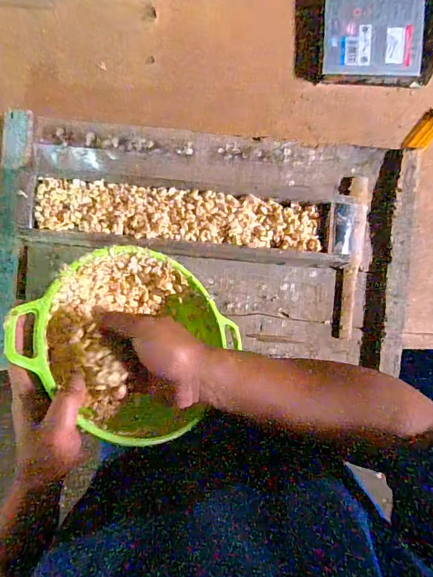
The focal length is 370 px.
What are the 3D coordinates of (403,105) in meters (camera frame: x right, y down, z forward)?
(0.276, -0.269, 0.571)

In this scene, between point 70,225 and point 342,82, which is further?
point 342,82

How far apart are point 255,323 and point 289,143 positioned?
0.251m

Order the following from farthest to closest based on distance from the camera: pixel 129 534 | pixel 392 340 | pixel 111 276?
pixel 392 340, pixel 111 276, pixel 129 534

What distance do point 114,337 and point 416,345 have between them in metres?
0.489

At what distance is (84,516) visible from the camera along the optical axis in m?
0.318

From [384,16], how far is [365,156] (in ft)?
0.644

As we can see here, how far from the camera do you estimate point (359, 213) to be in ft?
1.639

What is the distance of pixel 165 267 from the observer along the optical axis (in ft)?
1.435

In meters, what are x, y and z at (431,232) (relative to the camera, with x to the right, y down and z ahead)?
(0.327, -0.085, 0.583)

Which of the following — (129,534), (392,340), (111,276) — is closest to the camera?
(129,534)

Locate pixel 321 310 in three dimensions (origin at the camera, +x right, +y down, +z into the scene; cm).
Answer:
(14.6, 3.2, 52.5)

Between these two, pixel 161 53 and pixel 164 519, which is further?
pixel 161 53

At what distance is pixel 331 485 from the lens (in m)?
0.343

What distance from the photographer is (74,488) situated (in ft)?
1.058

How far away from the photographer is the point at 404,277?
1.686 feet

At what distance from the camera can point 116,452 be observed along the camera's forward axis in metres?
0.349

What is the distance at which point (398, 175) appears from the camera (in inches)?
20.30

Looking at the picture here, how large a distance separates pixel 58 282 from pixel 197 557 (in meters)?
0.291

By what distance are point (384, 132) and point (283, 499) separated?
52.1 cm

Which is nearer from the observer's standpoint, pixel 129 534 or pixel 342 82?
pixel 129 534

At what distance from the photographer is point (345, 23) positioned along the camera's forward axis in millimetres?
540

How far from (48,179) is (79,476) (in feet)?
1.133
